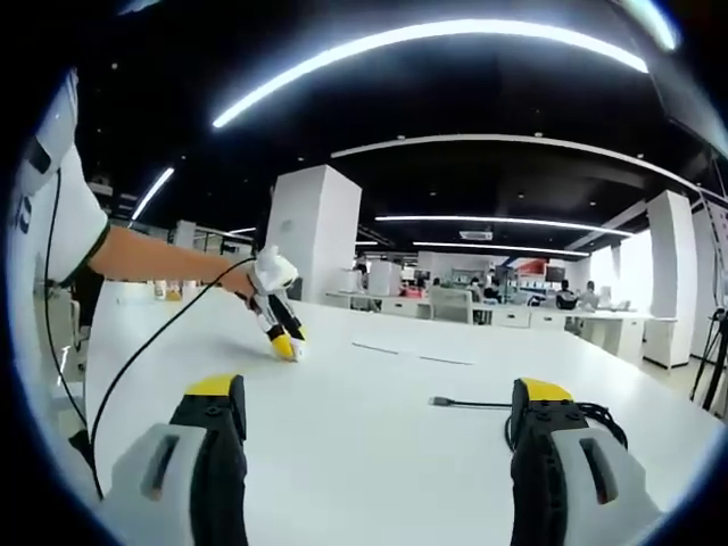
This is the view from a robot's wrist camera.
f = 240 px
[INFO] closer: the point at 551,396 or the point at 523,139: the point at 551,396
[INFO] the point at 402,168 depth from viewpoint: 3.49 m
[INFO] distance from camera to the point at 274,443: 0.17 m
